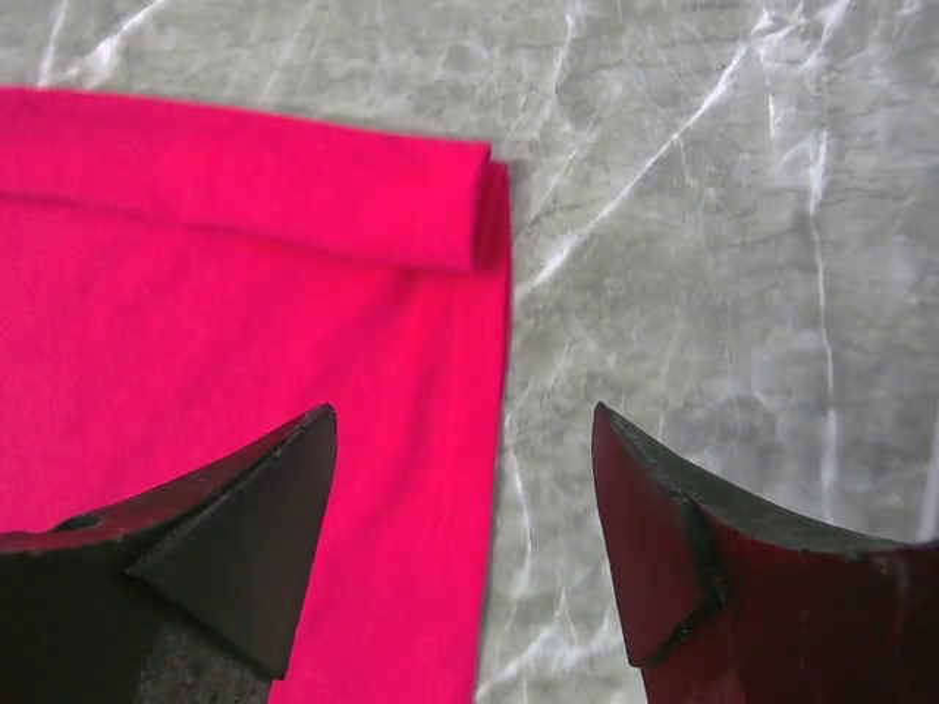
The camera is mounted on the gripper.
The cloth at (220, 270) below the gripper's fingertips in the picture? No.
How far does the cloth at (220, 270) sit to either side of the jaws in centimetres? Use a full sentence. The lateral offset of the cloth at (220, 270) from the gripper fingertips is 11.0 centimetres left.
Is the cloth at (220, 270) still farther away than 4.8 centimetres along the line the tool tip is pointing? yes
